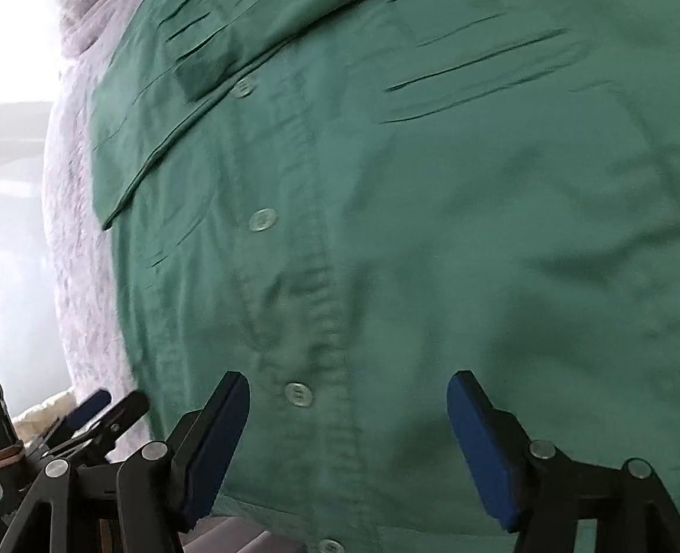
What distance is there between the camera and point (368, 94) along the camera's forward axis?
0.166 meters

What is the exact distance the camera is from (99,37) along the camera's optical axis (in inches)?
17.44

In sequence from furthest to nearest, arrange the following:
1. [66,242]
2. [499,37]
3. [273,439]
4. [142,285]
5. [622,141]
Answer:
[66,242]
[142,285]
[273,439]
[499,37]
[622,141]

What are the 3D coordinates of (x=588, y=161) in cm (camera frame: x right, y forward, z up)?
(9.3, 11.0, 4.4)

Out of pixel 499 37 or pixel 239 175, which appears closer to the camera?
pixel 499 37

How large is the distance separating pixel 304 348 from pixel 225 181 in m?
0.119

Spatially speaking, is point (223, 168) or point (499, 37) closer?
point (499, 37)

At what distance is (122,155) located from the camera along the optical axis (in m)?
0.302

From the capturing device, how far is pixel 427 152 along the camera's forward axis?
15.0 cm

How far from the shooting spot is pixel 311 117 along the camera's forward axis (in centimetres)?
18.7

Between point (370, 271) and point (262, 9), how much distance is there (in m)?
0.201

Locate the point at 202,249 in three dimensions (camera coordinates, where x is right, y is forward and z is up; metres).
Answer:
(-0.093, 0.235, 0.018)

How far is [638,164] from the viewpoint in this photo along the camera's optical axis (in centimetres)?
9.6

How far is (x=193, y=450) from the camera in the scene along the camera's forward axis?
0.243 feet

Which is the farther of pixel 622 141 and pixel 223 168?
pixel 223 168

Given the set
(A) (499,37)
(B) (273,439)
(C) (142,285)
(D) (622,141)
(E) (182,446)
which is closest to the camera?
(E) (182,446)

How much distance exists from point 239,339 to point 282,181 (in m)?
0.097

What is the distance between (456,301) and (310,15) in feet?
0.631

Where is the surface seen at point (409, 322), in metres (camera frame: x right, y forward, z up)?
(0.030, 0.156, -0.020)

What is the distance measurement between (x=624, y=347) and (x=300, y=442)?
166 mm

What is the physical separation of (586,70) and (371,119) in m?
0.103

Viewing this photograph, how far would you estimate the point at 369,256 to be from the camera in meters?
0.168

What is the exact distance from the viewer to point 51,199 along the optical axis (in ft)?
1.761
